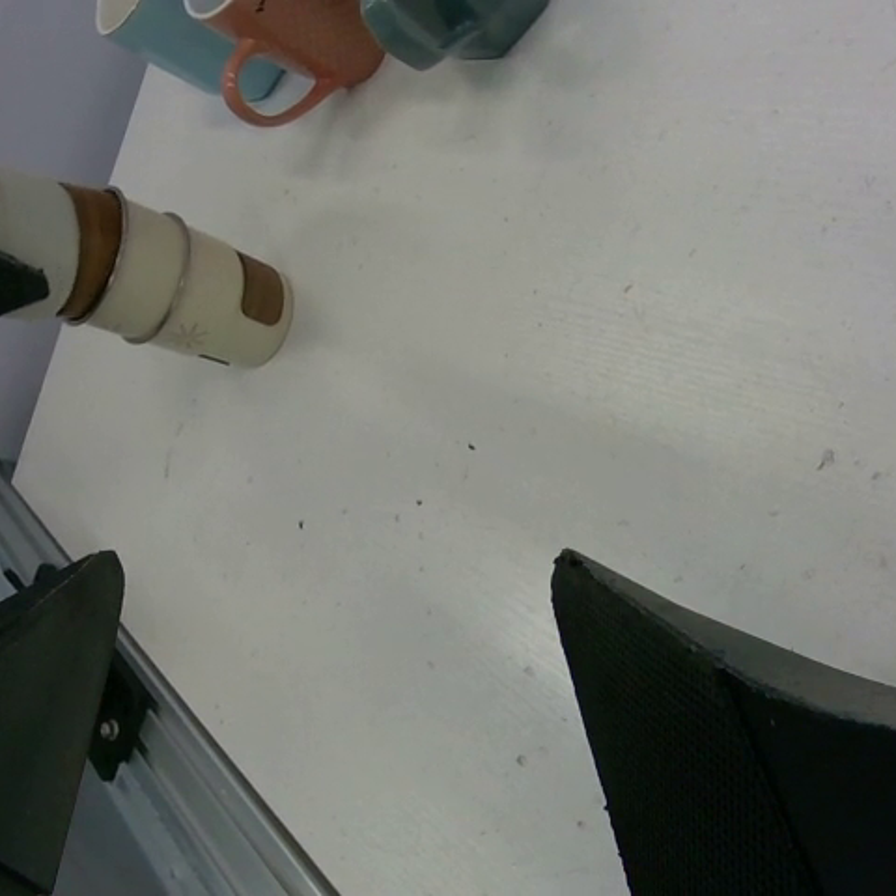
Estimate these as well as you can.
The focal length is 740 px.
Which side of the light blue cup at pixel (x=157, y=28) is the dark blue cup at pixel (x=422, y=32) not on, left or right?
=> Left
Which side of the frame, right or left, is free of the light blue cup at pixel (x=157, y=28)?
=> Right
